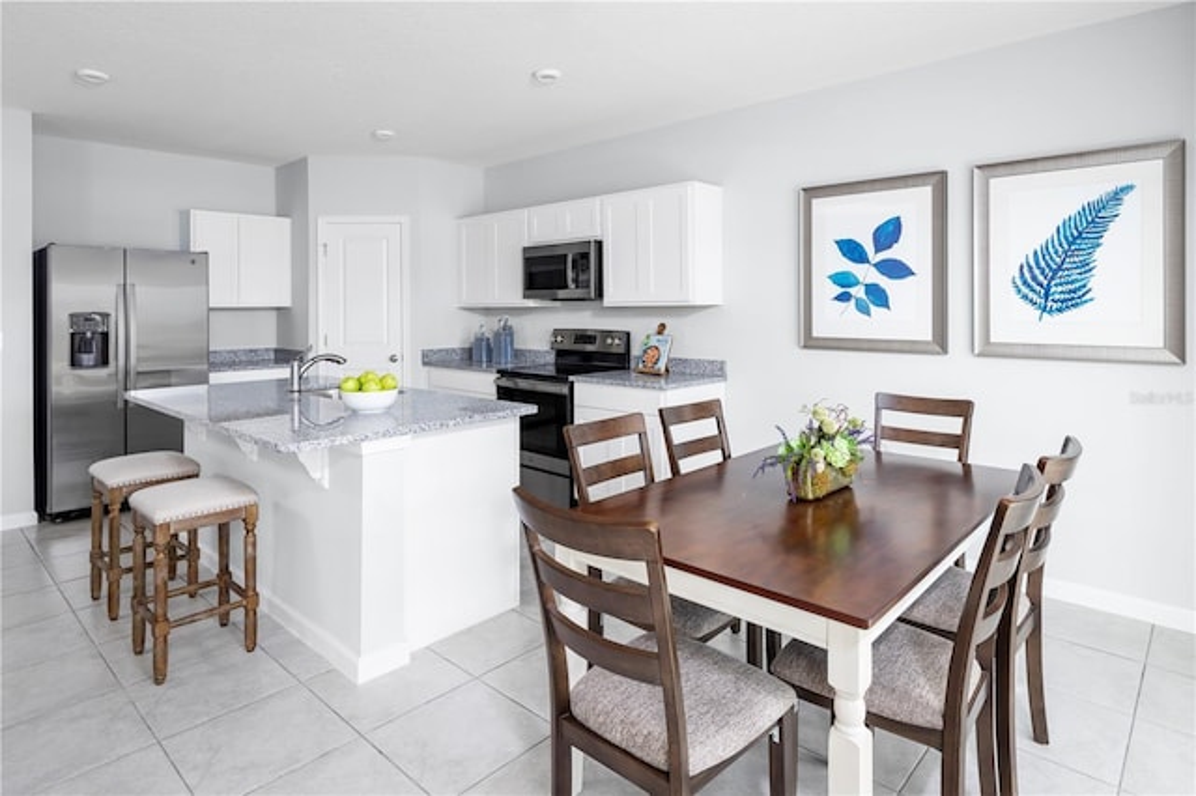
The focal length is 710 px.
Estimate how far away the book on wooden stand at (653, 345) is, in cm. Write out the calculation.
Edges: (660, 322), (651, 375)
Actual size: about 34.9 cm
Apparent size = sqrt((660 - 651)^2 + (375 - 322)^2) = 54 px
Depth = focal length * actual size / apparent size = 710 * 34.9 / 54 = 458.9 cm
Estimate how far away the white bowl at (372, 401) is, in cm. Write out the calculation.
Edges: (340, 399), (397, 398)
Actual size: about 22.6 cm
Apparent size = sqrt((397 - 340)^2 + (399 - 398)^2) = 57 px
Depth = focal length * actual size / apparent size = 710 * 22.6 / 57 = 281.5 cm
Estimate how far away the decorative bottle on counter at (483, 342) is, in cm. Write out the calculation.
Edges: (482, 324), (482, 366)
Actual size: about 34.3 cm
Apparent size = 366 - 324 = 42 px
Depth = focal length * actual size / apparent size = 710 * 34.3 / 42 = 579.8 cm
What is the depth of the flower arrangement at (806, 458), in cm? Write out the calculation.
Edges: (838, 403), (791, 500)
Actual size: about 31.4 cm
Apparent size = sqrt((838 - 791)^2 + (500 - 403)^2) = 108 px
Depth = focal length * actual size / apparent size = 710 * 31.4 / 108 = 206.4 cm
